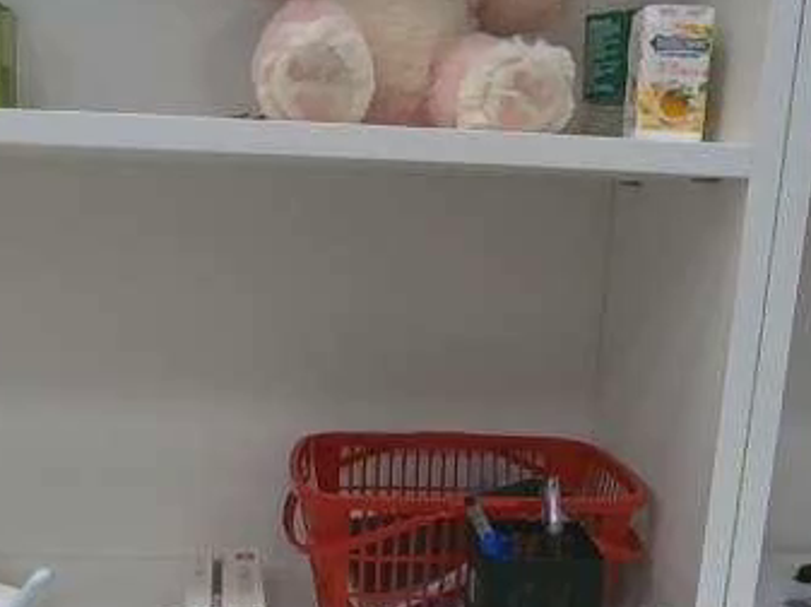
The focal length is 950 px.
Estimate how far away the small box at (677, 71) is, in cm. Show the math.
Real span ≈ 4.1 cm
Opposite edges: (638, 69), (707, 74)
Apparent span = √((707 - 638)² + (74 - 69)²) = 69 px
Depth = focal length · real span / apparent span = 950 · 4.1 / 69 = 56.4 cm
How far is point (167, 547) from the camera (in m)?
0.80
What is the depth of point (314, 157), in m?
0.51
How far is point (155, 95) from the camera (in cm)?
71.7
